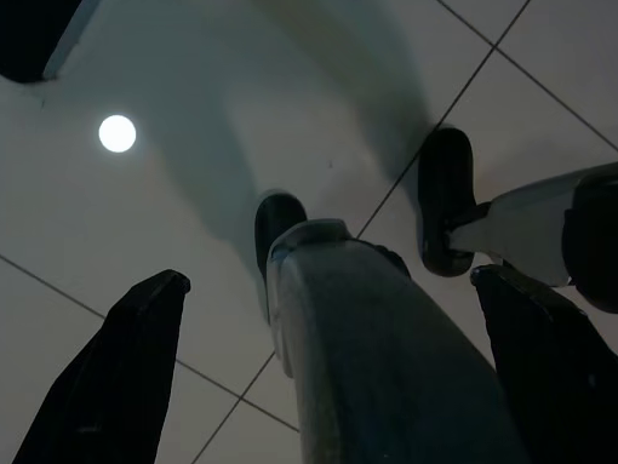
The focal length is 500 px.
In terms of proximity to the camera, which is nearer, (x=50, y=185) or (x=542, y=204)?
(x=542, y=204)

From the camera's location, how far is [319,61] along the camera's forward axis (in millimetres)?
592

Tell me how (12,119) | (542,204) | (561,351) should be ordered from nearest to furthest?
(561,351) < (542,204) < (12,119)

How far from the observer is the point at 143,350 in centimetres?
8.4

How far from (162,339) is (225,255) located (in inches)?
20.68

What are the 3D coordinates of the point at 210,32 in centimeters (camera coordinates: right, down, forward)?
(-11.7, -23.6, 57.0)

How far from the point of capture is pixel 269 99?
0.596m

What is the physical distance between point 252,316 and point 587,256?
0.400 m

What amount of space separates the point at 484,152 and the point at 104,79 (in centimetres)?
48.1

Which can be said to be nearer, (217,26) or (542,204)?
(542,204)

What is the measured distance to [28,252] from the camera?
58.4 cm

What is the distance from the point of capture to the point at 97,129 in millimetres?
569

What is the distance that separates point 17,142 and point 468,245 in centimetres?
52.9

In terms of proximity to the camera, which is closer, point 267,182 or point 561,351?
point 561,351

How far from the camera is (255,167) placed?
604 millimetres

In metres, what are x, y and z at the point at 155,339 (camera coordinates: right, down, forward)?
(-0.029, 0.020, 0.091)

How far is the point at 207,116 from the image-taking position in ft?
1.911

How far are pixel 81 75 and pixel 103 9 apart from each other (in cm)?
8.0

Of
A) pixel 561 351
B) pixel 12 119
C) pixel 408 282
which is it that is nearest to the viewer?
pixel 561 351

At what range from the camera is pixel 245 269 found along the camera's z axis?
24.48 inches

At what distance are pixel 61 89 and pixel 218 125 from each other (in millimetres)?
187

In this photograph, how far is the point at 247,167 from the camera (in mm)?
601

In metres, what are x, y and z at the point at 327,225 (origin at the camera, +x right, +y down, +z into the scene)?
(0.012, -0.004, 0.326)
